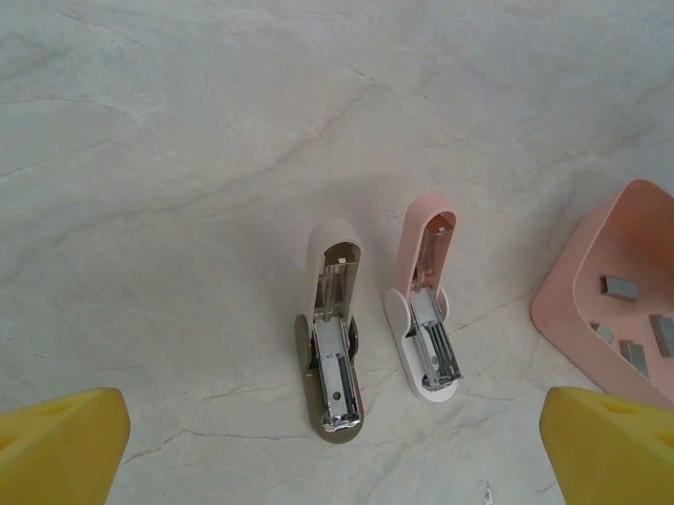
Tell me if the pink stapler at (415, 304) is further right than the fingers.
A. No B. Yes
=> B.
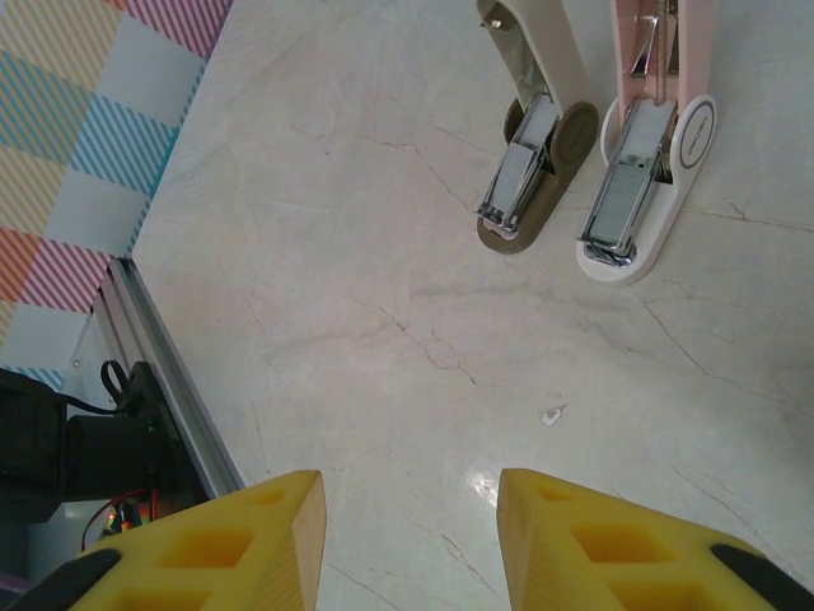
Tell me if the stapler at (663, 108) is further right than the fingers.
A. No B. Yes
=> B.
